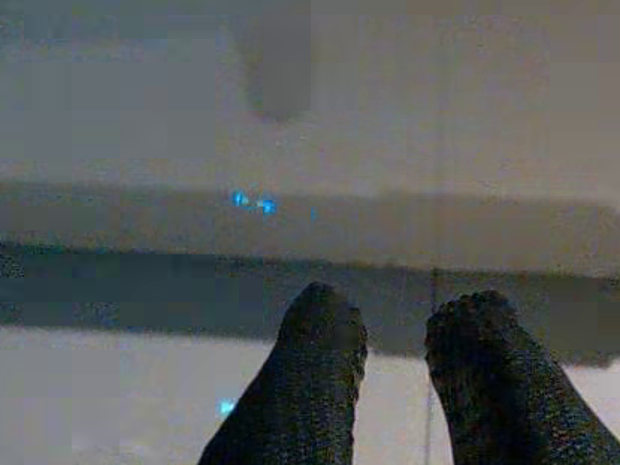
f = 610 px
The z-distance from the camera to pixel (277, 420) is 7 centimetres.
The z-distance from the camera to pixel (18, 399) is 64 centimetres.
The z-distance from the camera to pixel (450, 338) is 9 centimetres.
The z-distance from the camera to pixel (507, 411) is 7 centimetres.
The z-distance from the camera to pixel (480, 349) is 8 centimetres.
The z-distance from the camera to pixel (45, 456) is 63 centimetres.
